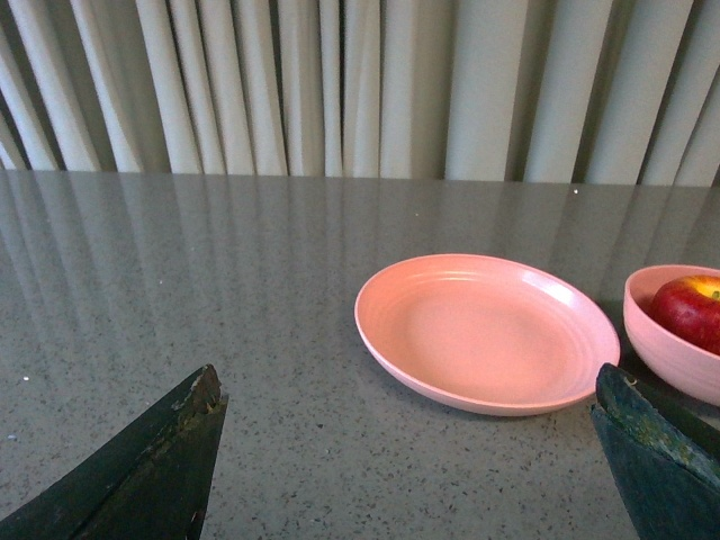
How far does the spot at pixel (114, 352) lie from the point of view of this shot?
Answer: 13.5 inches
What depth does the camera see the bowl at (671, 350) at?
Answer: 11.1 inches
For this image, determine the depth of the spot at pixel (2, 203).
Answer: 24.1 inches
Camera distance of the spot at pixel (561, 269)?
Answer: 18.7 inches
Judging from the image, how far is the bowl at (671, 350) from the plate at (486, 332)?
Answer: 5.0 inches
